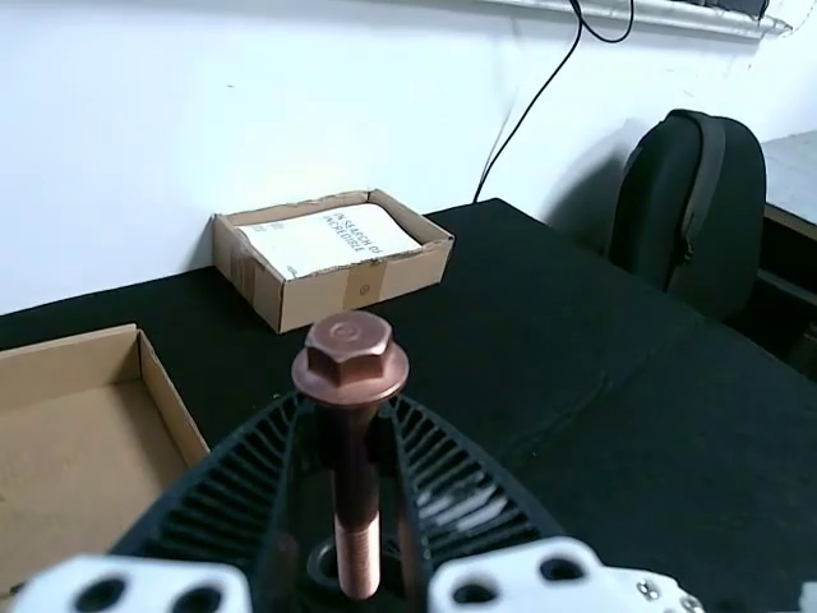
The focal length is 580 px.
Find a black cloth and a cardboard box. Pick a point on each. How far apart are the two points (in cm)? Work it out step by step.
Black cloth: at (659, 433), depth ≈ 46.0 cm
Cardboard box: at (294, 303), depth ≈ 43.8 cm
Difference in the image plane ≈ 30.3 cm
Depth difference = 46.0 − 43.8 = 2.2 cm
Distance = √(difference in the image plane² + depth difference²) = √(30.3² + 2.2²) = 30.4 cm
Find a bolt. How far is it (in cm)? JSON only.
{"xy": [350, 367], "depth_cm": 10.6}
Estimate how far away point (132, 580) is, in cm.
7.1
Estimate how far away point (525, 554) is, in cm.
7.6
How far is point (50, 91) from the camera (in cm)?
34.5
